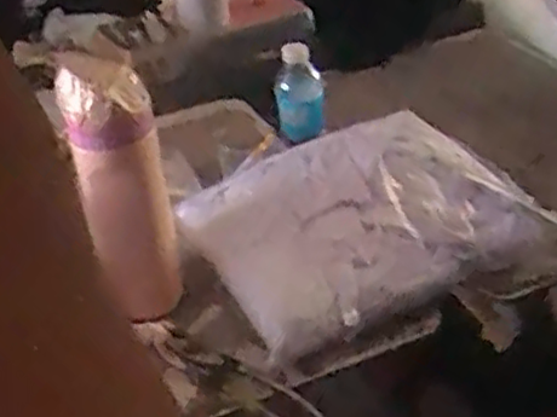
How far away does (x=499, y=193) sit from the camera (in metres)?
0.878

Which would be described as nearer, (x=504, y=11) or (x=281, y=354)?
(x=281, y=354)

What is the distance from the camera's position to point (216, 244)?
88.5 centimetres

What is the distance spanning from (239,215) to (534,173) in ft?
1.390

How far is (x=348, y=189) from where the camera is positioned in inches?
34.13

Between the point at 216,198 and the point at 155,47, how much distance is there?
475mm

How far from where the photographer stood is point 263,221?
2.905 feet

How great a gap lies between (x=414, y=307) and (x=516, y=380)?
0.674 meters

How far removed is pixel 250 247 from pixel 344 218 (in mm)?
106

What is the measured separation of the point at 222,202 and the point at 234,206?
1.6 centimetres

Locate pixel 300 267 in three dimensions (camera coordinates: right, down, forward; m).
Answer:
(0.022, 0.059, 0.816)

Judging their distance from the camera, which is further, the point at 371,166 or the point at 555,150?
the point at 555,150

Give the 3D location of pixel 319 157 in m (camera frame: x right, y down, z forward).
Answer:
(0.045, -0.057, 0.920)

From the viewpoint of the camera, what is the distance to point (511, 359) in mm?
1398

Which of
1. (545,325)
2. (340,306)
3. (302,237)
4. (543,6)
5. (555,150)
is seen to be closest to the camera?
(340,306)

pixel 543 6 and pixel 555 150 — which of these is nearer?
pixel 555 150

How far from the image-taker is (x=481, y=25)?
4.490 feet

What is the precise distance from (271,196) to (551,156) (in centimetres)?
38.8

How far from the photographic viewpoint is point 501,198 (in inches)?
34.42

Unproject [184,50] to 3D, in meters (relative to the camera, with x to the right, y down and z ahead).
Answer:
(-0.148, -0.251, 1.292)

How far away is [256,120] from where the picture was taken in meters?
1.125

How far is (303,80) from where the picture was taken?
1.011 m

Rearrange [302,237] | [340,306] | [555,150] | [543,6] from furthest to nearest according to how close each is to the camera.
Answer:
[543,6], [555,150], [302,237], [340,306]
